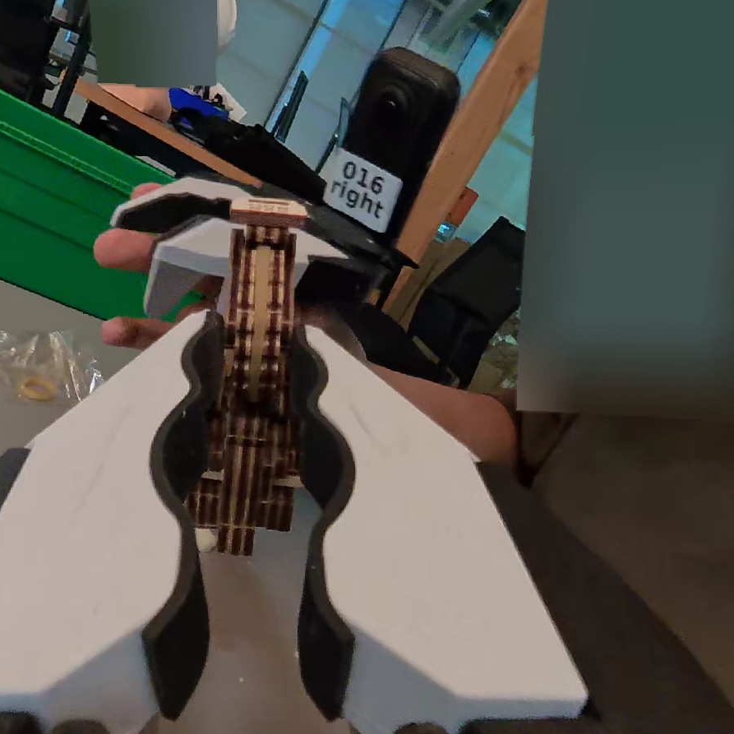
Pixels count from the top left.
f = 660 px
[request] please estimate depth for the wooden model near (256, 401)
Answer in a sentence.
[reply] From the viewpoint of this photo, the wooden model near (256, 401) is 5.6 in away.
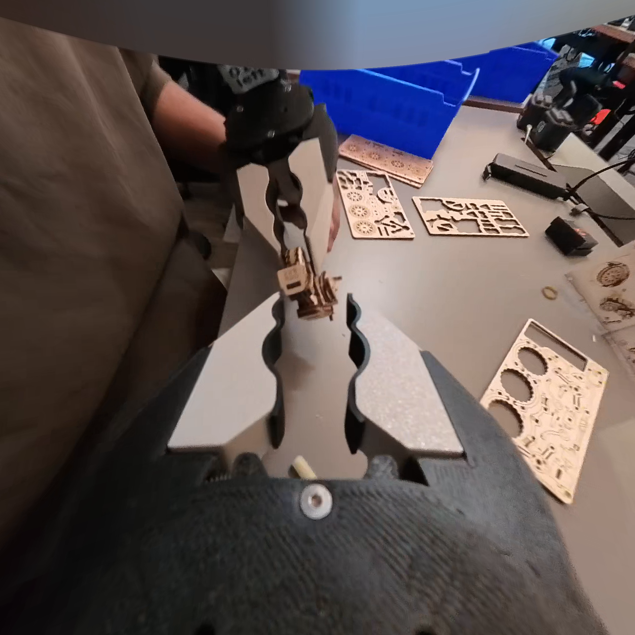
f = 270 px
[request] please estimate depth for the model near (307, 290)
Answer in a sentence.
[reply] From the viewpoint of this photo, the model near (307, 290) is 6.4 in away.
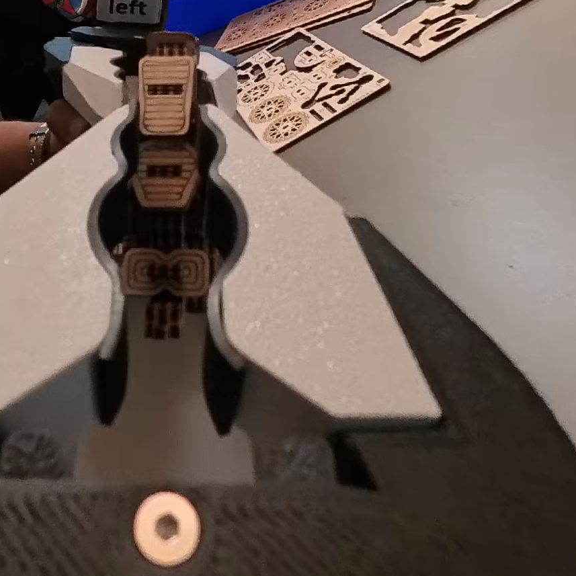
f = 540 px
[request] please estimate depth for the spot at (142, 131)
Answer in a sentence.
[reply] From the viewpoint of this photo, the spot at (142, 131) is 5.1 in away.
